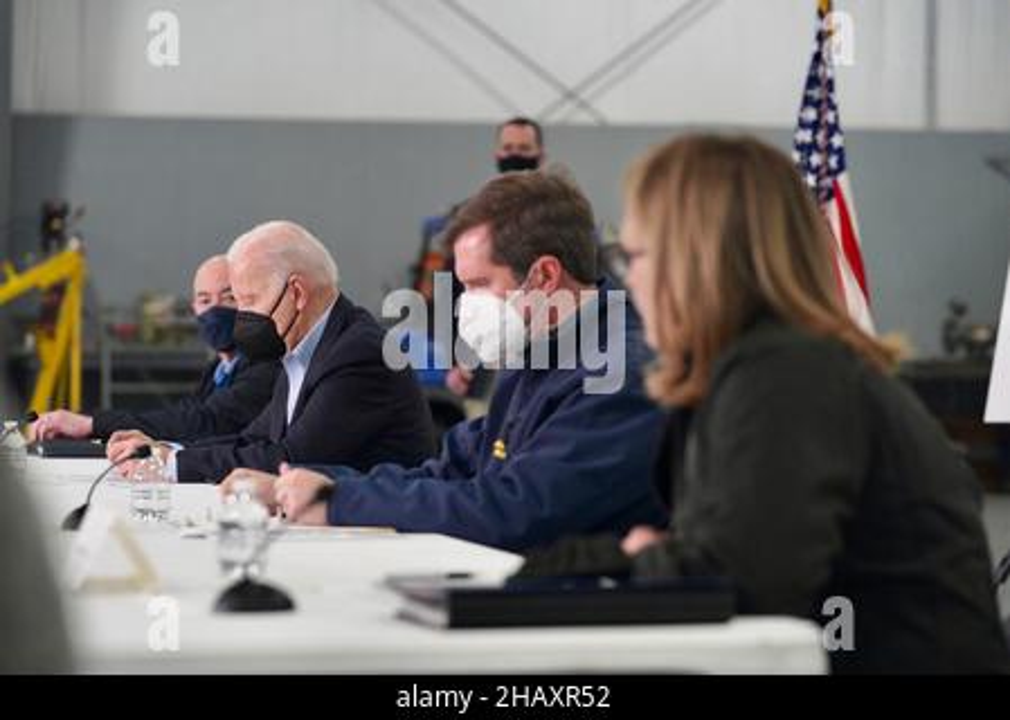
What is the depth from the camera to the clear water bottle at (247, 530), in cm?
353.8
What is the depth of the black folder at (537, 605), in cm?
315.2
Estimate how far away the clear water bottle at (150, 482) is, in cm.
585.7
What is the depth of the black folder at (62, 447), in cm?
860.5
